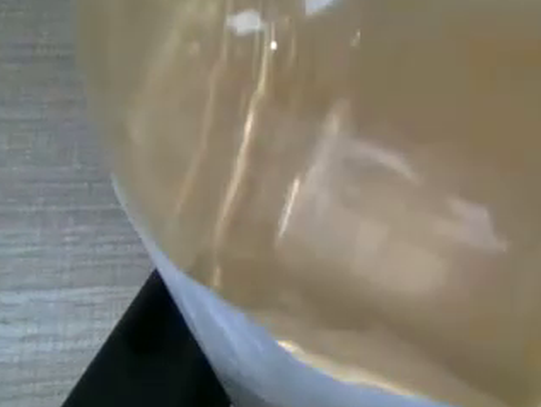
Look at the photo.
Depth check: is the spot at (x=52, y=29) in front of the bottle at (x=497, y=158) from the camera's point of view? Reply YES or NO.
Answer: NO.
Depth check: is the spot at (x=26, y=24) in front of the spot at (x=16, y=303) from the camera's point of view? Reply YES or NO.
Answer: NO.
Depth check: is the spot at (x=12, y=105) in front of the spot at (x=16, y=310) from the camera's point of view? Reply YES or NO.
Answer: NO.
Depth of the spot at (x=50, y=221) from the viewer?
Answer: 18.0 centimetres.
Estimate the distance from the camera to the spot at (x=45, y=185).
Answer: 18.5 centimetres.
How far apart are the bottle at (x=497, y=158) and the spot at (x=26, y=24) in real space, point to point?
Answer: 17.3 centimetres.
